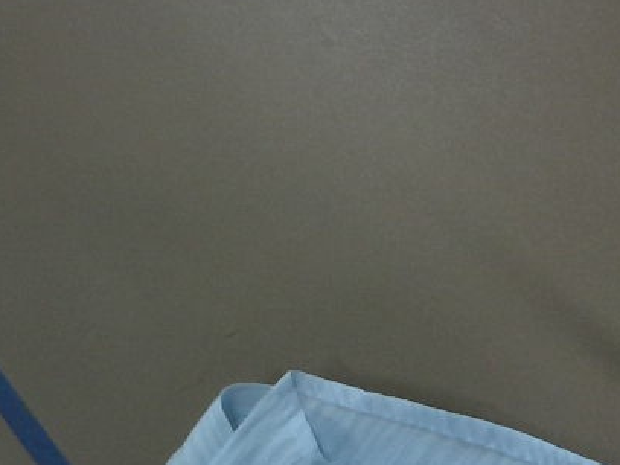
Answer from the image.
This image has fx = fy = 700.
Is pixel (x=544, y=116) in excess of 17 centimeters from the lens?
yes
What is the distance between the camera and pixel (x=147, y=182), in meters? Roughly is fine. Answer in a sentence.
From the lens, pixel (x=147, y=182) is about 0.26 meters away.
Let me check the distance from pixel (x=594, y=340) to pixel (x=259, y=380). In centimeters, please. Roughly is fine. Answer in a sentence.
The segment joining pixel (x=594, y=340) and pixel (x=259, y=380) has a length of 11 centimeters.
